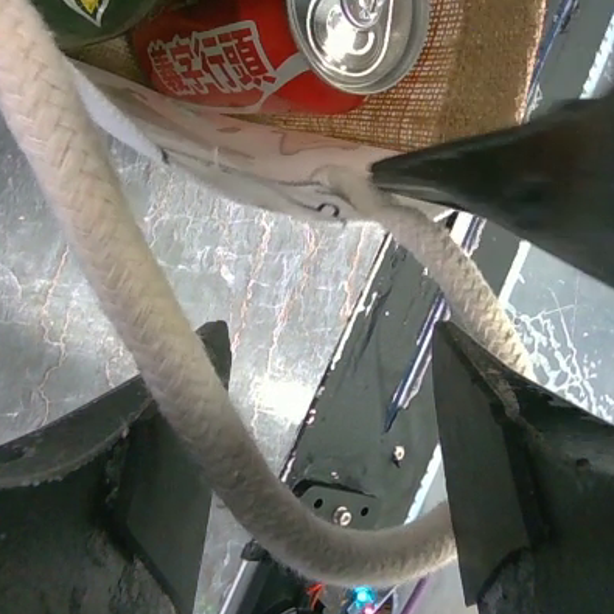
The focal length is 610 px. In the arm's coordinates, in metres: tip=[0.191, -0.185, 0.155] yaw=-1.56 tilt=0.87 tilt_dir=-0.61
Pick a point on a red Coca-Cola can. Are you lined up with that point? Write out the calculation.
Red Coca-Cola can: at (299, 14)
Where the gripper would land if lowered straight down: (140, 242)
Gap right in the picture ≈ 0.013 m
Gap up in the picture ≈ 0.080 m
Picture right, in the arm's axes = (cos(yaw), sin(yaw)) = (cos(-1.56), sin(-1.56)) = (0.011, -1.000)
Picture up, in the arm's axes = (-sin(yaw), cos(yaw)) = (1.000, 0.011)
Move = gap right * picture right + gap up * picture up = 0.013 * (0.011, -1.000) + 0.080 * (1.000, 0.011) = (0.080, -0.012) m
Goal = tip + move = (0.191, -0.185) + (0.080, -0.012) = (0.271, -0.197) m
Distance to move = sqrt(0.080^2 + (-0.012)^2) = 0.081 m
Lined up (within 0.02 m)? 0.081 >= 0.02, so no
